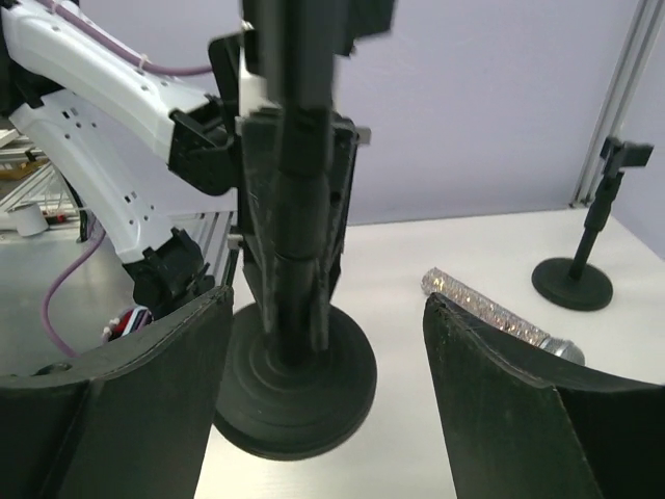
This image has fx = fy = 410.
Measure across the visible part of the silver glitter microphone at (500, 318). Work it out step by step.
Real span ≈ 22.7 cm
Edge pixels: (423, 276), (584, 364)
Span in pixels = √((584 - 423)² + (364 - 276)²) = 183 px
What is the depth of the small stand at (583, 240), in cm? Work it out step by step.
Real span ≈ 23.5 cm
Edge pixels: (566, 307), (612, 137)
Span in pixels = √((612 - 566)² + (307 - 137)²) = 176 px
Distance from the camera = focal length × real span / span in pixels = 410 × 23.5 / 176 = 54.7 cm
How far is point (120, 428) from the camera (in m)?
0.073
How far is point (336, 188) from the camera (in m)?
0.228
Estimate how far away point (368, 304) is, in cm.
60.9
